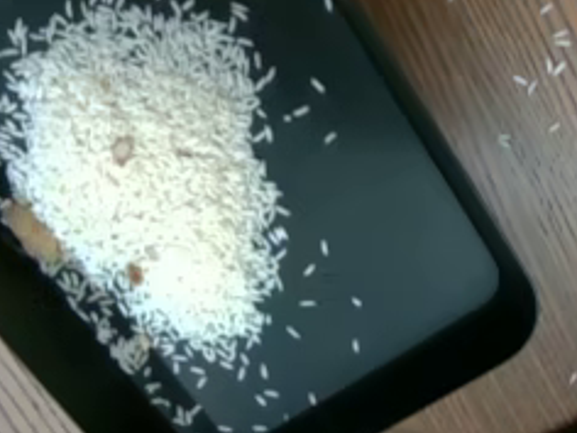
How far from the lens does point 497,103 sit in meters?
0.32

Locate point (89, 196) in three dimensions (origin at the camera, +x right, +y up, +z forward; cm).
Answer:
(-8.0, 0.7, 34.9)

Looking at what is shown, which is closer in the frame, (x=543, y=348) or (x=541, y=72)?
(x=541, y=72)

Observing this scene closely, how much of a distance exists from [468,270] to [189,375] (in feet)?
0.44

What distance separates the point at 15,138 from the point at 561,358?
25.0 cm

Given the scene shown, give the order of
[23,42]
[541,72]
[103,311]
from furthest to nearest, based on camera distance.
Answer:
[103,311] > [23,42] > [541,72]

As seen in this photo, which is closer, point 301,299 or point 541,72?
point 541,72

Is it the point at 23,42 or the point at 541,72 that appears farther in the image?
the point at 23,42

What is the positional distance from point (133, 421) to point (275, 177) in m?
0.13

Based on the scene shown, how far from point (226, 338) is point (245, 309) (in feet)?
0.06

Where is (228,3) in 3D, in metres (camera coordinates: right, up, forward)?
(-0.021, 0.082, 0.325)

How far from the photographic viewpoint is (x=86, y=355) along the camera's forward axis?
0.36m

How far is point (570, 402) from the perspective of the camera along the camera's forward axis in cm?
34.9

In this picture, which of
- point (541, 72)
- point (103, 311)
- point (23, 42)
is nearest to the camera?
point (541, 72)

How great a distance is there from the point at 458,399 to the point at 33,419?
195mm

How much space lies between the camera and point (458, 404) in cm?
35.5

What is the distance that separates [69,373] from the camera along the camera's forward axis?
0.35 metres

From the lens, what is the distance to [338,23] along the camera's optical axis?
12.65 inches

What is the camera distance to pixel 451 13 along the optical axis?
1.035ft

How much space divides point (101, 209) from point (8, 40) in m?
0.07

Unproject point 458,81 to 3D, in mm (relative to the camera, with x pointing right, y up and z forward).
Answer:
(70, 54, 321)

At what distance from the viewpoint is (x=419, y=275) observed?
1.121 ft

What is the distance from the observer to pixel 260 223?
34.4cm
